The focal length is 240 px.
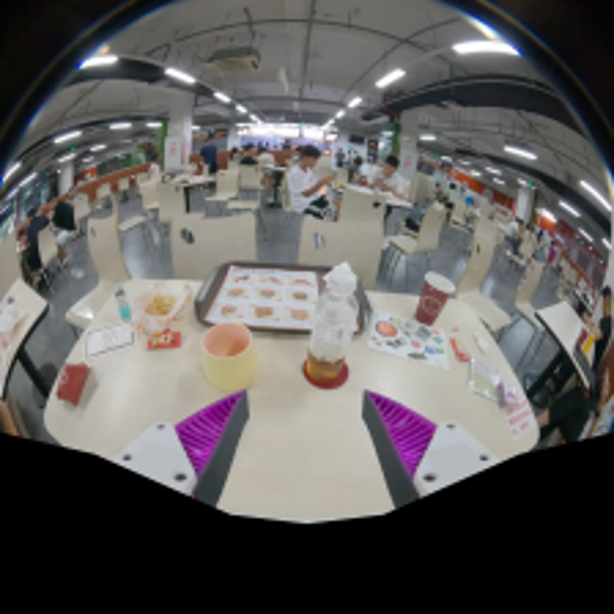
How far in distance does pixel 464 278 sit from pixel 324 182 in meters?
1.672

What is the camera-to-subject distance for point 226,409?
0.120 metres

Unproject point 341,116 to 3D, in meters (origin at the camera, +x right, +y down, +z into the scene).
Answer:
(1.071, -6.002, 5.719)

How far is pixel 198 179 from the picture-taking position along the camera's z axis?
244.2cm

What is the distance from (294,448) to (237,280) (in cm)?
48.7

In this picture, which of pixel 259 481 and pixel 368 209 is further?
pixel 368 209

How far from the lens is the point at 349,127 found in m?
5.957

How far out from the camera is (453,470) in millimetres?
58

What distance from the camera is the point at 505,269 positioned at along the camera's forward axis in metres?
3.552

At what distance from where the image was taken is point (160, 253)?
2.576 meters

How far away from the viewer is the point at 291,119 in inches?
225.32

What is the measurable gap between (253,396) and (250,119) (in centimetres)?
802.7

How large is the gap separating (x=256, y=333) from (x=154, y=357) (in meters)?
0.234

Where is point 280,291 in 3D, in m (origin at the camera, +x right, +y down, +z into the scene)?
(-0.071, -0.039, 0.640)

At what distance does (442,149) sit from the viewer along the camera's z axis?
532.0cm

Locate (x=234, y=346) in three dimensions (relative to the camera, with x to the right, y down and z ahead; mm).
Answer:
(-137, 76, 431)

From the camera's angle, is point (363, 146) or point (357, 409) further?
point (363, 146)

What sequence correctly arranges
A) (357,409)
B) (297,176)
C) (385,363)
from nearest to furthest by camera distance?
(357,409)
(385,363)
(297,176)

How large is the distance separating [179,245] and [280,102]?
6933mm

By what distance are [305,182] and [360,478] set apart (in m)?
2.629

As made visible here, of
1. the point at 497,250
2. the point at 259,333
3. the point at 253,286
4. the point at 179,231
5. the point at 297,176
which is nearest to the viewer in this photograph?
the point at 259,333

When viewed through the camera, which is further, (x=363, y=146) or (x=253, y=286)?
(x=363, y=146)

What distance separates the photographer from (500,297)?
2.542m
